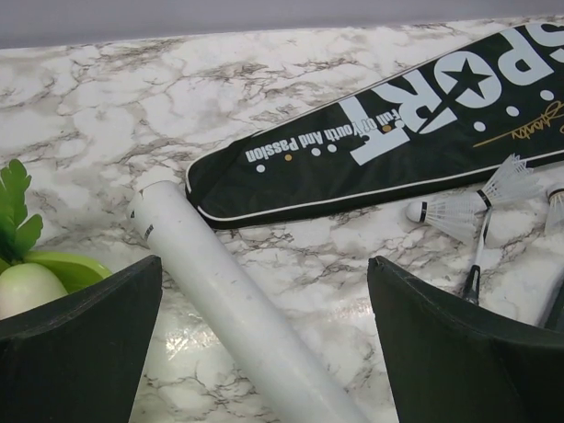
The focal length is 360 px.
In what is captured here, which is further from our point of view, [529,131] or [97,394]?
[529,131]

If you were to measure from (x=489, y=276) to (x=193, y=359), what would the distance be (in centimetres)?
36.8

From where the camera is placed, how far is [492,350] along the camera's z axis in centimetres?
6.2

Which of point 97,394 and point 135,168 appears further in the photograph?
point 135,168

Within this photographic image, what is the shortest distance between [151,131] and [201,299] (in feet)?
0.863

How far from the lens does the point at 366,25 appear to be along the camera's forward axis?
0.607m

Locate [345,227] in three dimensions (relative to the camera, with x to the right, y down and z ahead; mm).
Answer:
(80, 21, 458)

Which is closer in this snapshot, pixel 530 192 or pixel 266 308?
pixel 266 308

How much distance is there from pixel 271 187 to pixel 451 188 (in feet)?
0.800

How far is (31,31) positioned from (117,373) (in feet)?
2.041

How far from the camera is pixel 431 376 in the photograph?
0.088m

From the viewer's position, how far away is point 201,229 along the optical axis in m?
0.384

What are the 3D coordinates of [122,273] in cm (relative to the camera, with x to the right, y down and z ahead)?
(-5.4, 2.1, 12.1)

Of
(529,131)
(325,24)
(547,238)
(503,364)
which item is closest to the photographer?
(503,364)

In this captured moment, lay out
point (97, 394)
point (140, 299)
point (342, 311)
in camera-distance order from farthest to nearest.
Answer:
point (342, 311) → point (140, 299) → point (97, 394)

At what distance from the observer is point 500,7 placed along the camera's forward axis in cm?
62.4

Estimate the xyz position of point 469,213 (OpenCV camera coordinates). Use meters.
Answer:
(0.236, 0.003, 0.452)

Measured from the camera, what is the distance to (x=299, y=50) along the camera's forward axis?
574mm

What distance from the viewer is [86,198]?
0.452m

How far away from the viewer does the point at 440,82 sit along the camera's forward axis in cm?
54.3

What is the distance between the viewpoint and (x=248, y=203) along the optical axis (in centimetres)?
43.7

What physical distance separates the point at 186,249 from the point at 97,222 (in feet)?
0.492

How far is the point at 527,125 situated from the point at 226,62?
451mm
